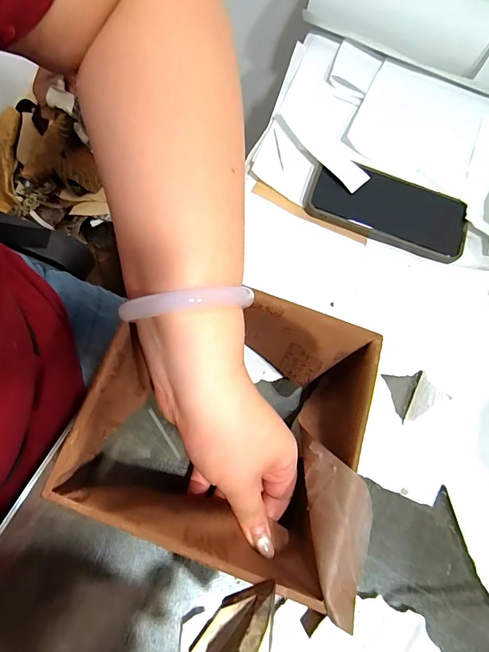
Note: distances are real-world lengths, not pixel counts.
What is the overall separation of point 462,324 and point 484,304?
36 millimetres

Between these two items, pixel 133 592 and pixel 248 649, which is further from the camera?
pixel 133 592

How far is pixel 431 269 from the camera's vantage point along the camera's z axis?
413mm

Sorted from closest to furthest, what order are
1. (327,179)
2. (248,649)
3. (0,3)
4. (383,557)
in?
(0,3) < (248,649) < (383,557) < (327,179)

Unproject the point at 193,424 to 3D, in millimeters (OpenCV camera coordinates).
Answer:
(-31, 57, 221)

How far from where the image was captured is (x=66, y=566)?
0.895 ft

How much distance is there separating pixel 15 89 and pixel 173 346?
2.607 feet

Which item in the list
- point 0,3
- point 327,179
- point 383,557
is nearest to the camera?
point 0,3

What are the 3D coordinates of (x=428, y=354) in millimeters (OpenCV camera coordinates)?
(168, 26, 384)

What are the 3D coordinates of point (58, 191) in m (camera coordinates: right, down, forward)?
(-0.391, -0.279, 0.757)

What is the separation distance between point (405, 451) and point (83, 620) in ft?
0.938

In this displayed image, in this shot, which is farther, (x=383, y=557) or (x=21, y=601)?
(x=383, y=557)

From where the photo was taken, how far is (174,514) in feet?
0.791

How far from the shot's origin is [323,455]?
26.2 cm

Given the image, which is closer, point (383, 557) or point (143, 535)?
point (143, 535)

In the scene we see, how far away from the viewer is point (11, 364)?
0.281 metres

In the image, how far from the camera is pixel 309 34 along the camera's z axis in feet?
1.712

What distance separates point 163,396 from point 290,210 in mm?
265

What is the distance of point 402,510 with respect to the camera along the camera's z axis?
33.2 cm

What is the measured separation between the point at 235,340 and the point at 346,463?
109mm

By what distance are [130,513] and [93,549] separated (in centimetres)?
9.3

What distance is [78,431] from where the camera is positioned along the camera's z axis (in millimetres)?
230

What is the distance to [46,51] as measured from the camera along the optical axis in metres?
0.203
